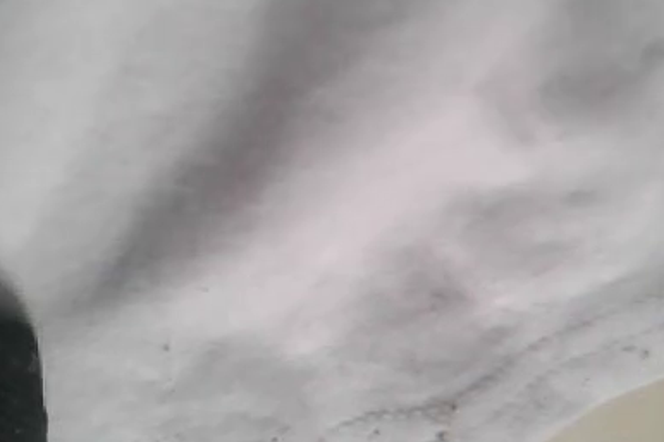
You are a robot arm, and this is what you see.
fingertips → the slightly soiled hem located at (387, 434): 1.3 inches
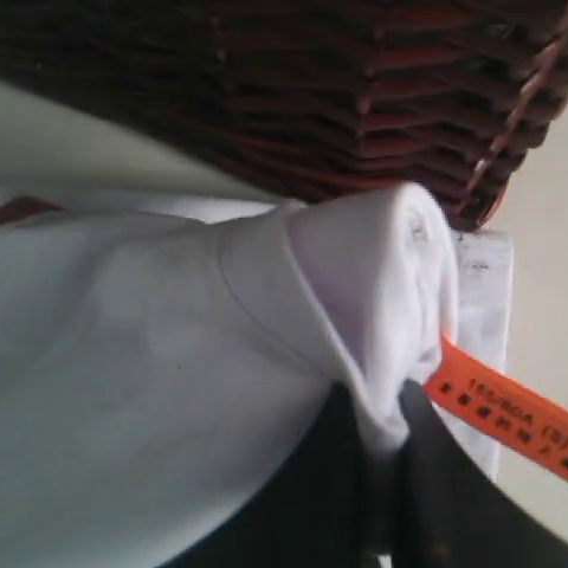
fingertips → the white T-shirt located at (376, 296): 1.1 inches
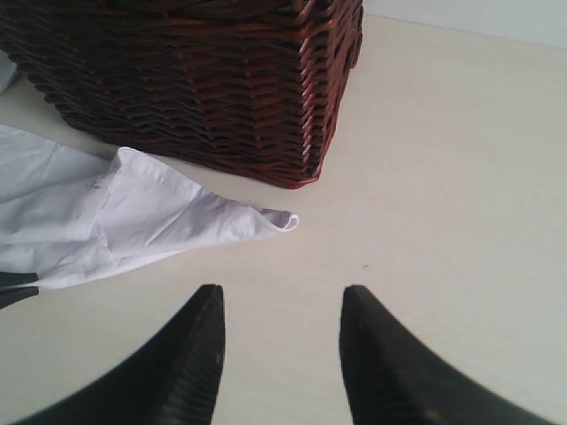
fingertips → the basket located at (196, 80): 9.1 inches
